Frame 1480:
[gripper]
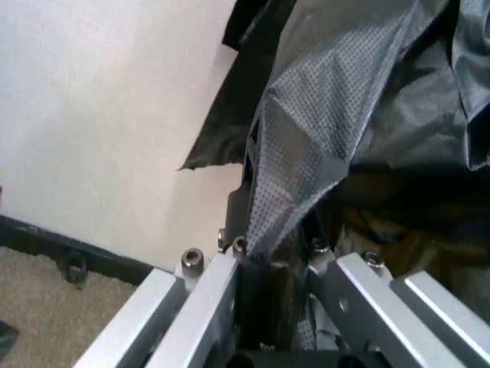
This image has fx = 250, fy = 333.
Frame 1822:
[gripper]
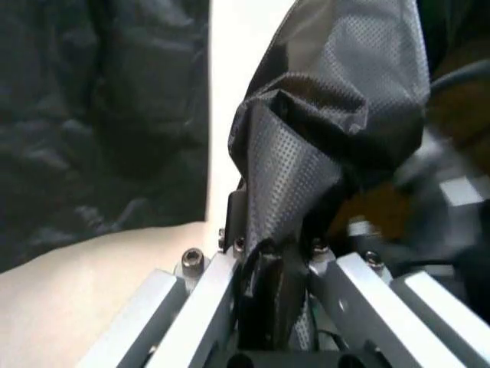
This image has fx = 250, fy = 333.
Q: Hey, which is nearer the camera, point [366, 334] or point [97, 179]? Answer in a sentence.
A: It's point [366, 334].
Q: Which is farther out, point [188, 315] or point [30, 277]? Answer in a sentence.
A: Point [30, 277] is farther.
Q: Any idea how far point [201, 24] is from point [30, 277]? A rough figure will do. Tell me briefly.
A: Roughly 0.35 m.
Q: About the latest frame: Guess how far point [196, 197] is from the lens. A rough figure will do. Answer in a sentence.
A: It's 0.41 m away.
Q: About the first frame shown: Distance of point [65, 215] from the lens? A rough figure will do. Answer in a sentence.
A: That's 0.40 m.
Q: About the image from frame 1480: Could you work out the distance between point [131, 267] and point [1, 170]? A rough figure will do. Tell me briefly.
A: approx 0.22 m
